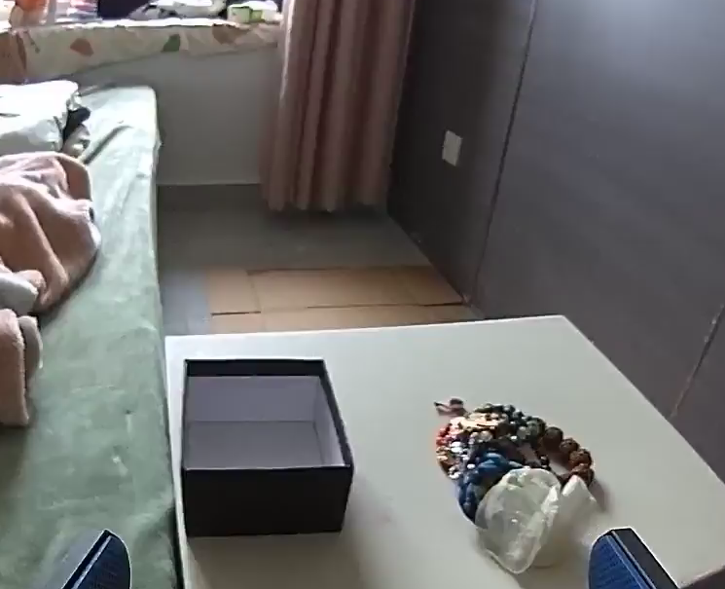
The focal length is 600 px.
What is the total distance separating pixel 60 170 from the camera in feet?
2.471

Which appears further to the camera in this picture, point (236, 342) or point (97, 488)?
point (236, 342)

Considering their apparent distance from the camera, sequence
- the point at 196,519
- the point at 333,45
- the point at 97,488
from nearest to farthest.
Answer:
the point at 196,519
the point at 97,488
the point at 333,45

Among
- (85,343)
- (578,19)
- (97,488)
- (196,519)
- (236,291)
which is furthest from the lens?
(236,291)

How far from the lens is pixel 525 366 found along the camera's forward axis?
565 mm

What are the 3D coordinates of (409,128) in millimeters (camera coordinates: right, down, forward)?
(155, -553, 1945)

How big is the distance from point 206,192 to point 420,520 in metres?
1.745

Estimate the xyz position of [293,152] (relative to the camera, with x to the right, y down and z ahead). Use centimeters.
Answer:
(-21.4, -44.7, 183.7)

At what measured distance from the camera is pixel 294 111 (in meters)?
1.765

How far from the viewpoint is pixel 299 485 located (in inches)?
13.22

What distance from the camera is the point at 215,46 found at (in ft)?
5.703

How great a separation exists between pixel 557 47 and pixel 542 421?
3.250ft

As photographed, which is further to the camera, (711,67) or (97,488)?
(711,67)

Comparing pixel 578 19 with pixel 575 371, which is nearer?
pixel 575 371

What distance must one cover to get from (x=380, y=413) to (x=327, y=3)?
151.0cm

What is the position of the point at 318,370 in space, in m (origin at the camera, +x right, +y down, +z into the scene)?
(-0.032, 0.055, 0.432)

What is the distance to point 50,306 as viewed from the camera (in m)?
0.553

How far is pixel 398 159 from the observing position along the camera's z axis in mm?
2049

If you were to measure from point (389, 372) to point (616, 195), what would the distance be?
0.725 meters

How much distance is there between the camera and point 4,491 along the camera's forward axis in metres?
0.342

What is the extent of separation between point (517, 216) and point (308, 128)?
76.0 centimetres

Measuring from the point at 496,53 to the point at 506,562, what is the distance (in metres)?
1.349

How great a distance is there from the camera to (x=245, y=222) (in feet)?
6.373
